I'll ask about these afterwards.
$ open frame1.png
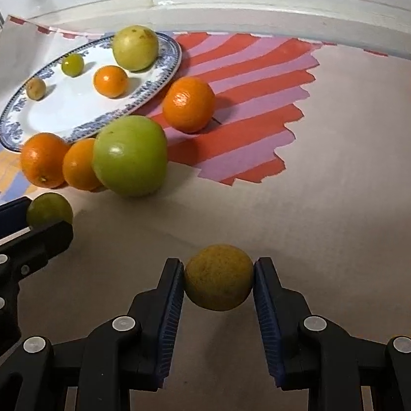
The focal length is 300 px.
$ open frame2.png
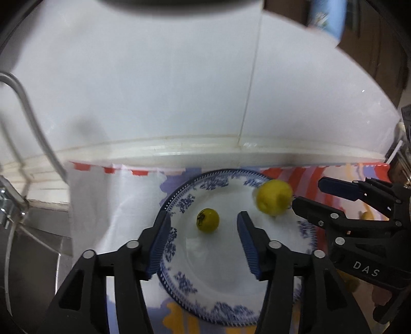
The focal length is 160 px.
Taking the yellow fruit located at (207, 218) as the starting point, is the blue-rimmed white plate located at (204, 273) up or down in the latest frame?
Down.

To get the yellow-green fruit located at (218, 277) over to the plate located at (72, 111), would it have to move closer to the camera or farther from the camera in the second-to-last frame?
Farther.

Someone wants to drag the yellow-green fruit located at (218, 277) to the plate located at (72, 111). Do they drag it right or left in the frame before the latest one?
Left.

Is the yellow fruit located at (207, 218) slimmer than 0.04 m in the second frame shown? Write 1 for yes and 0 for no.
1

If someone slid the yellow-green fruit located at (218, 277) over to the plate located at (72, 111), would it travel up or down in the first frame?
Up.

